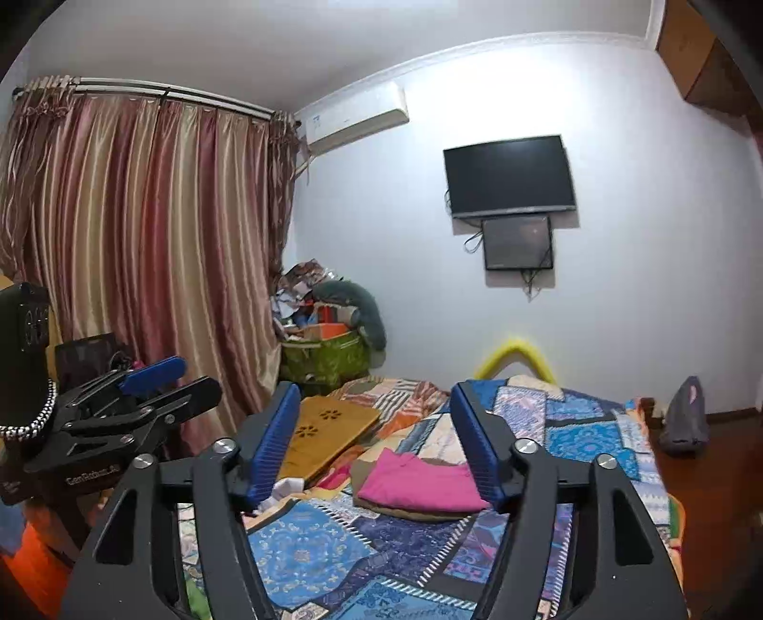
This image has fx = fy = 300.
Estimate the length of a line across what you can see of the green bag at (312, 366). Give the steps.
Actual size ≈ 64.1 cm
Edge pixels: (280, 372), (369, 357)
Apparent size = √((369 − 280)² + (372 − 357)²) = 90 px
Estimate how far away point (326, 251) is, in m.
2.239
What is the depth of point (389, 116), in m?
1.668
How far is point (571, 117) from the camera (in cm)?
112.5
